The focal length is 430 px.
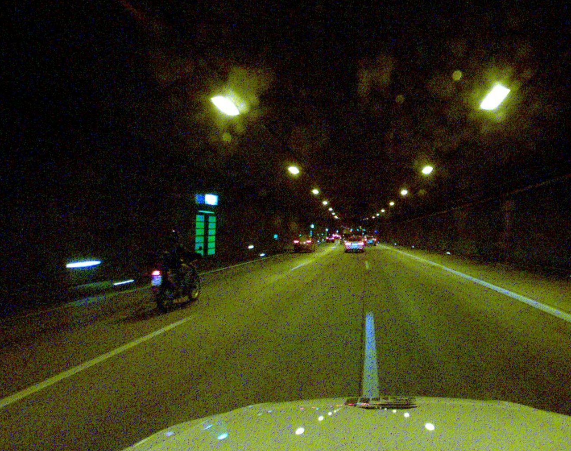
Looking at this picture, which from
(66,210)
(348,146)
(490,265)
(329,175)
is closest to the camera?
(66,210)

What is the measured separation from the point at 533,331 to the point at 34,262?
39.8 feet

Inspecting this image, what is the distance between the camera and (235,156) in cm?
2103

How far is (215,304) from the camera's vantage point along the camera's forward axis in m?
10.4

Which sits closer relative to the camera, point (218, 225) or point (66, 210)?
point (66, 210)

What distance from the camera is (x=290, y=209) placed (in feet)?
177

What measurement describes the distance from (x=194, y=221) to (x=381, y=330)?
17.6m

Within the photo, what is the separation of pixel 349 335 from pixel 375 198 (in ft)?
113

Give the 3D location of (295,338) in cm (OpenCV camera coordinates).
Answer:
(18, 165, 647)

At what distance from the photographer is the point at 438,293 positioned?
1044 centimetres

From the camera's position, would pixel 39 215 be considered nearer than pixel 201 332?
No

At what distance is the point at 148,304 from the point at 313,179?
63.9 ft

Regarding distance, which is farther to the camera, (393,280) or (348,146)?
(348,146)

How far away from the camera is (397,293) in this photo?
10.8 metres

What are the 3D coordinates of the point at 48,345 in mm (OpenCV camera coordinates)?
(-3377, 1753, 7207)

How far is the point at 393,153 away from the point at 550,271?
7877mm

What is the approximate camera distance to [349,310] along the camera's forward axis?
28.2 feet

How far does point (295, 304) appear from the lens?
32.5ft

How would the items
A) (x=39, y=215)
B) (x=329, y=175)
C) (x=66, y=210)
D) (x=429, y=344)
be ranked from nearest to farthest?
1. (x=429, y=344)
2. (x=39, y=215)
3. (x=66, y=210)
4. (x=329, y=175)

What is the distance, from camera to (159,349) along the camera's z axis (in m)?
6.49

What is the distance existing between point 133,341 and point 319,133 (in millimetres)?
10105

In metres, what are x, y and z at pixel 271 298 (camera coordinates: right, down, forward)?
(-0.28, 1.78, 10.98)

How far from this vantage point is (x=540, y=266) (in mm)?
15845
